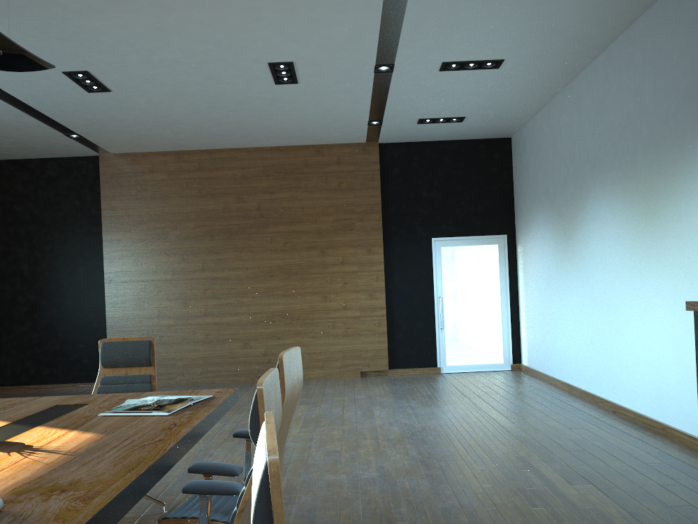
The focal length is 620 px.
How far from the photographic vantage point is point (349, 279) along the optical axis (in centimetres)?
979

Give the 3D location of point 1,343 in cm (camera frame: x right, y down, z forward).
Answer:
(-554, 131, 982)

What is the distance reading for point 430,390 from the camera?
8.26 meters

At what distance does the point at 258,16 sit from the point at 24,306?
693 centimetres

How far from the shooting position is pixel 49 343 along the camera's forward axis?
9826 millimetres

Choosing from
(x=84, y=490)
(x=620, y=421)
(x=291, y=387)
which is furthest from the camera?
(x=620, y=421)

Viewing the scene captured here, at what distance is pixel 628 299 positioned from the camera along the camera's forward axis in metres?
6.01

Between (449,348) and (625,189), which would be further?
(449,348)

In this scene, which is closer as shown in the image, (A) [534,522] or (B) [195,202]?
(A) [534,522]

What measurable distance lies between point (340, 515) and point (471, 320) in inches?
255

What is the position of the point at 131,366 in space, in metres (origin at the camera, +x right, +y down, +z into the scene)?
(-1.53, 0.73, 4.31)

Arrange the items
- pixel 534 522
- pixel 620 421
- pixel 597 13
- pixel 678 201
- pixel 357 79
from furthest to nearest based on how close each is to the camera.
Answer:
pixel 357 79 → pixel 620 421 → pixel 597 13 → pixel 678 201 → pixel 534 522

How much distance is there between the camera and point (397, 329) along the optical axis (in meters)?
9.85

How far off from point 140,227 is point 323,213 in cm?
290

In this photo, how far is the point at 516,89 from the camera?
7.55 meters

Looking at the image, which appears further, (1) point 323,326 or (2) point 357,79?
(1) point 323,326

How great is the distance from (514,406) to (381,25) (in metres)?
4.23

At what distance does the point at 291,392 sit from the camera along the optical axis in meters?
2.77

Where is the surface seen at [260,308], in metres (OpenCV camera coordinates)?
(-1.39, 0.74, 9.76)

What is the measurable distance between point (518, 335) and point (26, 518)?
352 inches

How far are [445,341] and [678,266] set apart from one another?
5.06m

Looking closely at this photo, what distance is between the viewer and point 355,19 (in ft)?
17.9

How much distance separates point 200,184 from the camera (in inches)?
388
